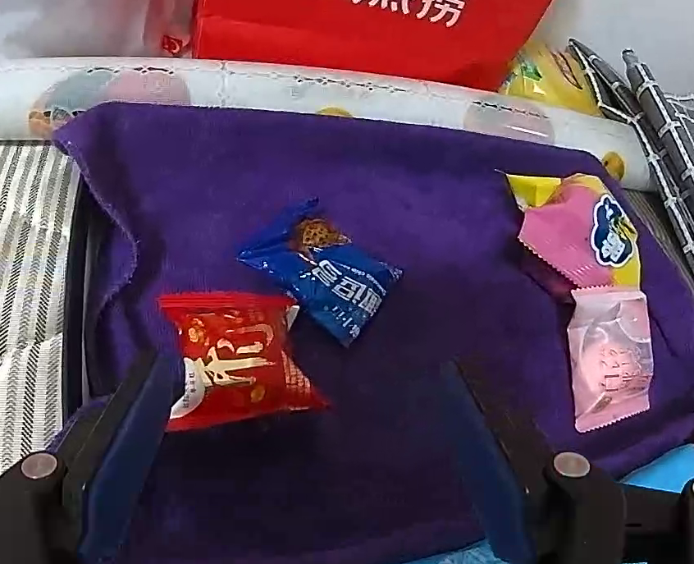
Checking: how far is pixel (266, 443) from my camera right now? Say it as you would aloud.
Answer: Seventeen centimetres.
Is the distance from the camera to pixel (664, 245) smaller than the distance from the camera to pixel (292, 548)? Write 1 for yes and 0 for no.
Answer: 0
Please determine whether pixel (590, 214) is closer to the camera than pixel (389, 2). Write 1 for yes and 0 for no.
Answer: 1
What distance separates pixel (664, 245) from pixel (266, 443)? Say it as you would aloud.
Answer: Thirty-seven centimetres.
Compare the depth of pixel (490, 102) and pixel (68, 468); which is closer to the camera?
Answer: Pixel (68, 468).
